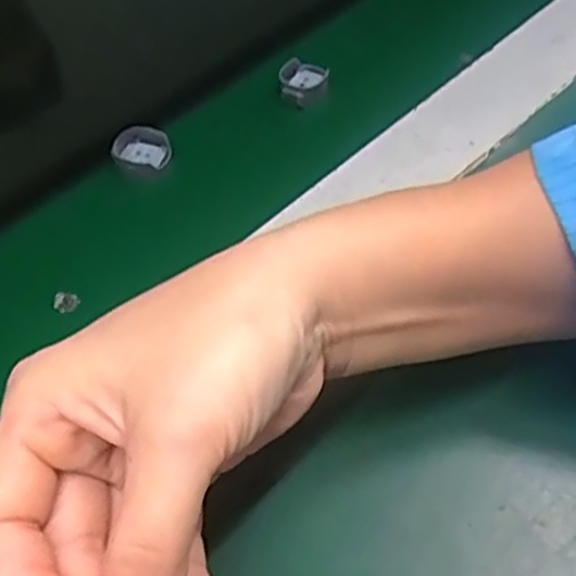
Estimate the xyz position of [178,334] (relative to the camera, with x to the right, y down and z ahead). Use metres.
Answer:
(-0.028, 0.012, 0.191)

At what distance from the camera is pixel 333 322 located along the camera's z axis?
0.217 meters

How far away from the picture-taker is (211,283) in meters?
0.202

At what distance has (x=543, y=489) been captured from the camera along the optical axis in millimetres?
262

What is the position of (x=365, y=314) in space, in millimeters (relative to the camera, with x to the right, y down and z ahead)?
(23, 8, 223)

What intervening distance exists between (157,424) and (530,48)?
334 millimetres

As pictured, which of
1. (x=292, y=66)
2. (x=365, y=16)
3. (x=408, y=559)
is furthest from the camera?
(x=365, y=16)

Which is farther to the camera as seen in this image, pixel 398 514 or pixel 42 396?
pixel 398 514

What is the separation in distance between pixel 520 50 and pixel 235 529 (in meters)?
0.302

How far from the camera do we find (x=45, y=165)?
1.251 metres

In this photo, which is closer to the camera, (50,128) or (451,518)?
(451,518)

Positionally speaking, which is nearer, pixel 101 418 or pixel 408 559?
pixel 101 418

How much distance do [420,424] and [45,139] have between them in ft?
3.600

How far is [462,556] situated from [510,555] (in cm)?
1.6

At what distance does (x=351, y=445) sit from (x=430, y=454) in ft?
0.096

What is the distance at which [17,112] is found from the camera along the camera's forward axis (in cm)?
119.4

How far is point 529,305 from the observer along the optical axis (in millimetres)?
246

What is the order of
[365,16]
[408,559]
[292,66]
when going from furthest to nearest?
[365,16] > [292,66] > [408,559]

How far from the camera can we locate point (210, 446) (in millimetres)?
181

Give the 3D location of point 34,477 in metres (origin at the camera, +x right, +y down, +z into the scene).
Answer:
(-0.066, 0.050, 0.197)

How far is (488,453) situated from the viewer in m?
0.271

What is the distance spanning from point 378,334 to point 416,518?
0.238ft

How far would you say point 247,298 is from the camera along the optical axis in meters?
0.197
